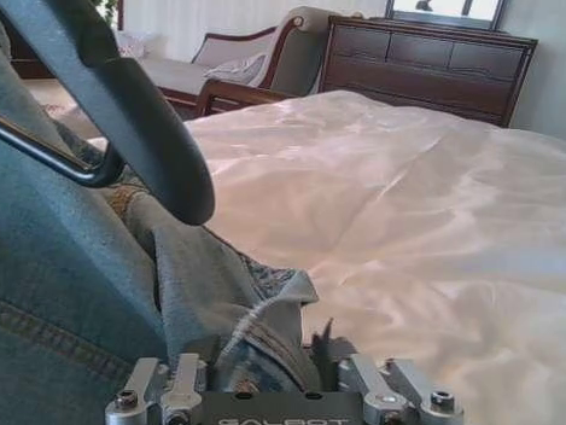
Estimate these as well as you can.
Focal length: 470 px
Quick one: depth of the spot at <141, 93>? Measure in cm. Round it.
14 cm.
Depth order question: does the spot at <547, 163> come after the spot at <15, 1> going away from the camera? True or false?
True.
Is the spot at <514, 356> or the spot at <251, 97> the nearer one?
The spot at <514, 356>.
What is the distance between the camera and the spot at <379, 331>? Measure in cm. Round it.
38 cm.
